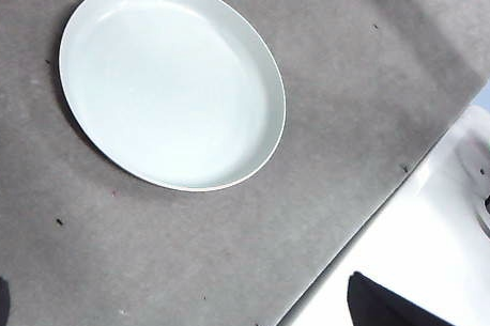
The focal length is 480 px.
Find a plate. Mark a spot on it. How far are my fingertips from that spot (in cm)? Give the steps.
Where the fingertips would meet: at (184, 288), depth ~ 12.3 cm
Plate: at (173, 86), depth ~ 39.2 cm
Forward = object depth - fingertip depth = 39.2 - 12.3 = 26.9 cm
Right of the fingertips ~ -0.6 cm
Down from the fingertips ~ -9.9 cm
Total distance = sqrt(forward**2 + right**2 + down**2) = sqrt(26.9**2 + (-0.6)**2 + (-9.9)**2) = 28.7 cm
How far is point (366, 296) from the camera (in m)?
0.11
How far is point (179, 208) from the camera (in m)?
0.36
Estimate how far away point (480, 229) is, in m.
0.47
